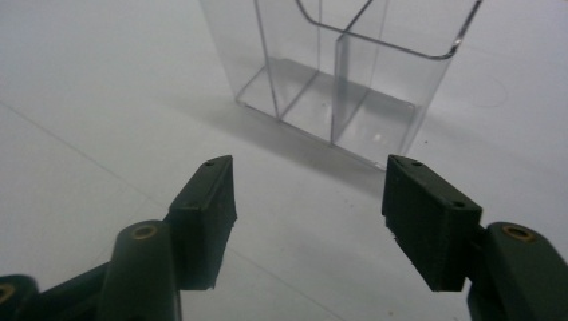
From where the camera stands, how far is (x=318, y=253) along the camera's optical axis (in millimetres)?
159

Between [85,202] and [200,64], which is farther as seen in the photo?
[200,64]

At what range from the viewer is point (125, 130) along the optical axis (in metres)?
0.219

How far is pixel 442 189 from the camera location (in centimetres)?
7.6

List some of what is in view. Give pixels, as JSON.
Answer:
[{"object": "clear box", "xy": [335, 80]}]

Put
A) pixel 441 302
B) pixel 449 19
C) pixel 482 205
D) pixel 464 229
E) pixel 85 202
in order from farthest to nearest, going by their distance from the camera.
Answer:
pixel 449 19
pixel 85 202
pixel 482 205
pixel 441 302
pixel 464 229

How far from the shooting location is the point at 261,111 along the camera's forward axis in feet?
0.705

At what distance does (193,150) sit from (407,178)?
15.5 cm

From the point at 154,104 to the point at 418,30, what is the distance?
22.6cm

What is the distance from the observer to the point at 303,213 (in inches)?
6.75

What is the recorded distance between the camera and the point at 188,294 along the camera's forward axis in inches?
6.10

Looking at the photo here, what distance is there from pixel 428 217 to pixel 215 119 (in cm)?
17.1

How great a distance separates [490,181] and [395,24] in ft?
0.507

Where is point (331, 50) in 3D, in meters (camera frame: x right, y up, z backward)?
(0.024, 0.056, -0.147)

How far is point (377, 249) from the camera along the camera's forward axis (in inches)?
6.15

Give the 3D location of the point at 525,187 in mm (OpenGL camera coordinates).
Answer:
(137, -16, -164)

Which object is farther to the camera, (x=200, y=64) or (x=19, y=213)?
(x=200, y=64)

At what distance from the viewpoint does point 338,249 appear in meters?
0.159
